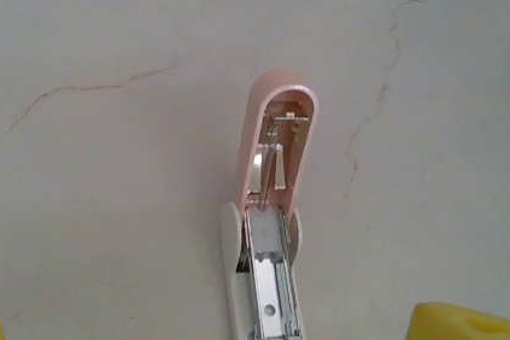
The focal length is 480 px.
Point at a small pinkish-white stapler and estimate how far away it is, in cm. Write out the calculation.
Location: (259, 222)
Endpoints: (222, 221), (300, 225)
Size in the image = √((300 − 222)² + (225 − 221)²) = 78 px
Physical size ≈ 3.1 cm
Distance = focal length × physical size ÷ size in the image = 480 × 3.1 ÷ 78 = 19.1 cm
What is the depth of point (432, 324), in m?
0.085
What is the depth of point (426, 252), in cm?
21.8
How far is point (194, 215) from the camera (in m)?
0.209
